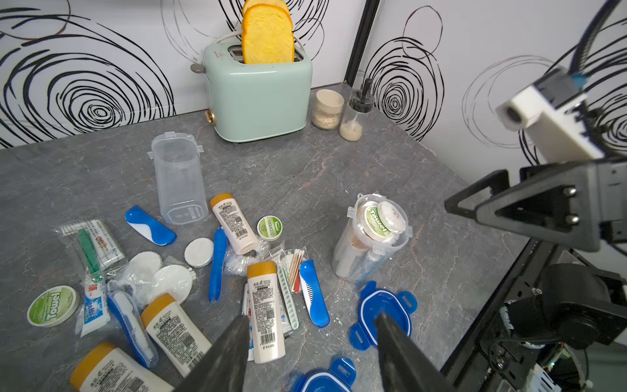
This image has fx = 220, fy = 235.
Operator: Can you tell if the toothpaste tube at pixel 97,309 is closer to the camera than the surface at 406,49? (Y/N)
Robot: Y
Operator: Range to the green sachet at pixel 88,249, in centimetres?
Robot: approximately 31.0cm
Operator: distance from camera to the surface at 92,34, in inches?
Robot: approximately 16.1in
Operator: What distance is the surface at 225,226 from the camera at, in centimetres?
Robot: approximately 37.4cm
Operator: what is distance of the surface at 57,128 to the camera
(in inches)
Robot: approximately 18.0in
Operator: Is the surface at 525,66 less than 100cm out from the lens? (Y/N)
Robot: Y
